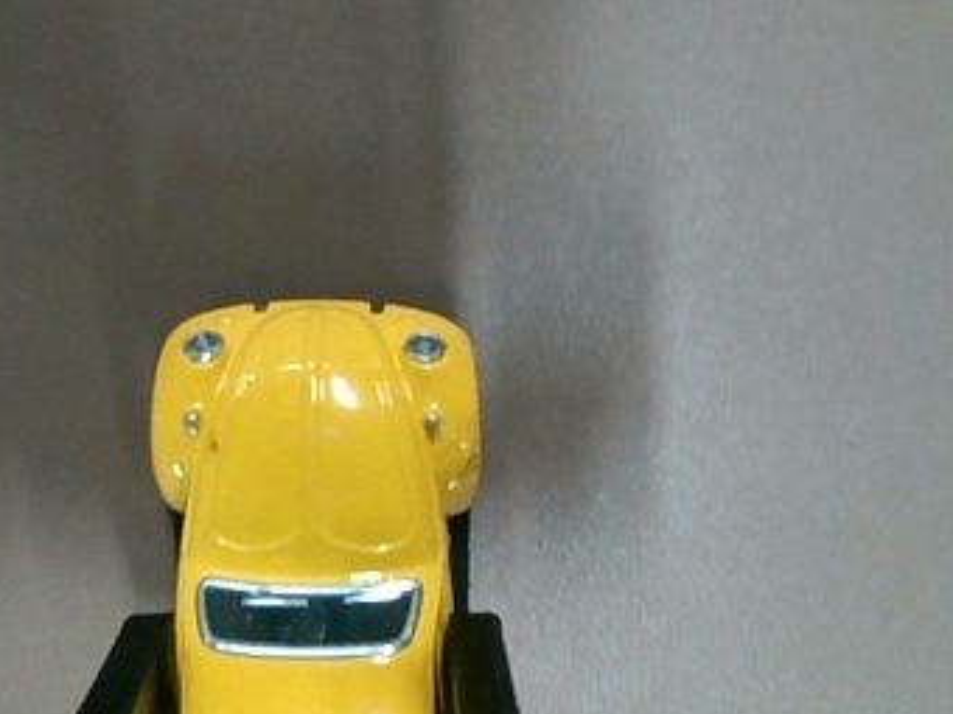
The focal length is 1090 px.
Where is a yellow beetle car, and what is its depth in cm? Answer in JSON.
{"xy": [312, 432], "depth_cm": 13.2}
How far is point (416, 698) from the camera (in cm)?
12.8
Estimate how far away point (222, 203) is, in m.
0.167
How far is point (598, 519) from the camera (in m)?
0.175
